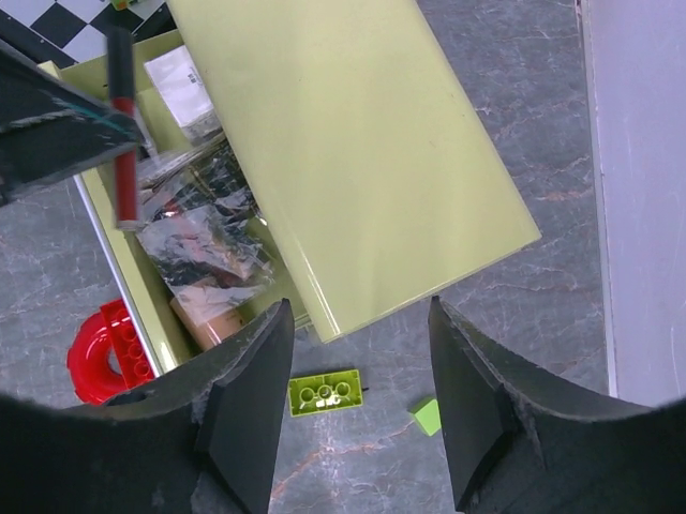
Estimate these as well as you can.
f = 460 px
- Need depth of the spot at 292,178 from the camera.
(A) 49.6 centimeters (B) 28.1 centimeters (C) 87.4 centimeters
- B
- How long would a straight line from the spot at 612,231 to the spot at 626,206 be?
(A) 6.6 centimeters (B) 3.3 centimeters
- B
- Tell me how far into the scene the spot at 609,110 sits, measured from the camera.
(A) 54.2 centimeters (B) 99.9 centimeters (C) 184.4 centimeters
- A
- dist the spot at 294,259 to the spot at 286,63?
(A) 12.3 centimeters (B) 19.9 centimeters
- A
